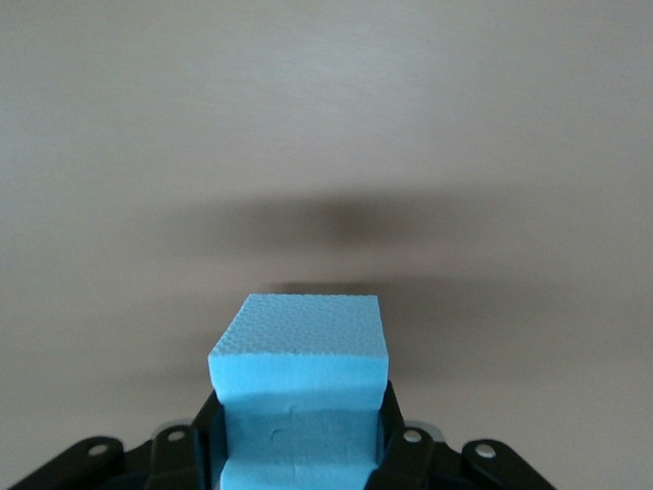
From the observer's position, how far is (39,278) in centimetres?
21.7

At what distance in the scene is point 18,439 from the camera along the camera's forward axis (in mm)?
249

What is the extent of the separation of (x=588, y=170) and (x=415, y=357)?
13.0 cm

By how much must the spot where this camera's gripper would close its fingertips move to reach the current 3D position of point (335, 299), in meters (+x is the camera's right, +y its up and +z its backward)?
(0.013, 0.041, -0.003)

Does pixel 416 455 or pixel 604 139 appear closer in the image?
pixel 416 455

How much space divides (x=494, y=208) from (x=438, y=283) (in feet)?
0.155

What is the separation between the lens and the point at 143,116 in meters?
0.191

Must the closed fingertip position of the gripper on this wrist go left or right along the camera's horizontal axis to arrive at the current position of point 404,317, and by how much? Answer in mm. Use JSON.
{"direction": "right", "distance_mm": 51}

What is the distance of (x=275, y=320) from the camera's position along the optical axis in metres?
0.148

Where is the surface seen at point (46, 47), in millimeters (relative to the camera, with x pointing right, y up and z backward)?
(-133, 94, -184)

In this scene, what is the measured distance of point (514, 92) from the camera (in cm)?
18.2

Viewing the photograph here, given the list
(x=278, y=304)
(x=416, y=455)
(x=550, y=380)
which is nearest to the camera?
(x=416, y=455)

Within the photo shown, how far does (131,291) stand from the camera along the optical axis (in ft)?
0.713

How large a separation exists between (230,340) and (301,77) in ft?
0.405

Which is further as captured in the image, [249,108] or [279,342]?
[249,108]

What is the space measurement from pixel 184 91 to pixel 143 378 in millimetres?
164

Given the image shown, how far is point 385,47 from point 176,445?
0.176 meters

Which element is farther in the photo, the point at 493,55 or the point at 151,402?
the point at 151,402

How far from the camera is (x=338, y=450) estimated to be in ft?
0.432

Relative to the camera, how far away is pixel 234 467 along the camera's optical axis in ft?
0.436

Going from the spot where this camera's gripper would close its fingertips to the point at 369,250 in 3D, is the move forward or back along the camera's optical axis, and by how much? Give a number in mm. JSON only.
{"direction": "forward", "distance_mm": 42}

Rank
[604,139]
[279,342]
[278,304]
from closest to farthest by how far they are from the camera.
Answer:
[279,342] < [278,304] < [604,139]

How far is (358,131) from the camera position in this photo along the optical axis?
189 millimetres

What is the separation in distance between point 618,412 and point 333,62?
251 millimetres

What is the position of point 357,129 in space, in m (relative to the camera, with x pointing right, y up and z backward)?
(0.013, 0.058, -0.189)

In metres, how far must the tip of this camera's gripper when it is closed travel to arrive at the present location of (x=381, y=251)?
0.083

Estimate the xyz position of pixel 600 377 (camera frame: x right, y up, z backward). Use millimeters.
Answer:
(154, -72, -222)
